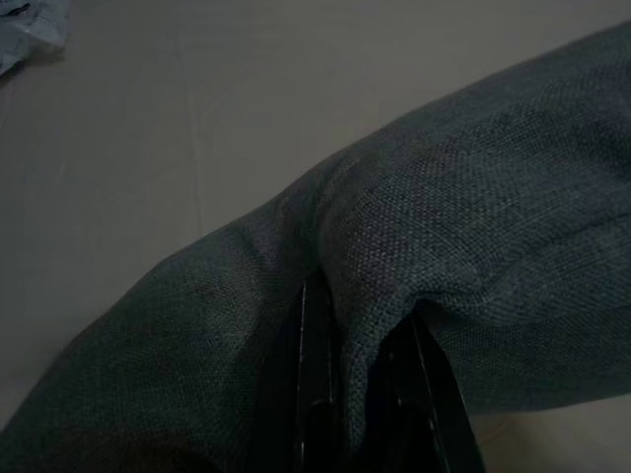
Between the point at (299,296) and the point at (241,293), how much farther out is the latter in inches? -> 1.0
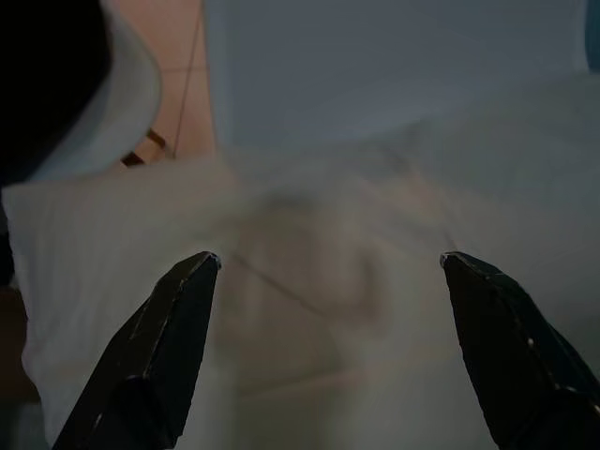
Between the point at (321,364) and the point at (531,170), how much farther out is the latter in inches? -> 2.6
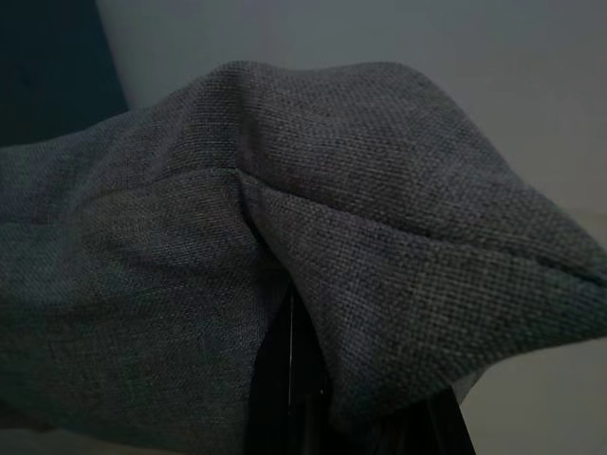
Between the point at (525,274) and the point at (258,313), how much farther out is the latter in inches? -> 1.7
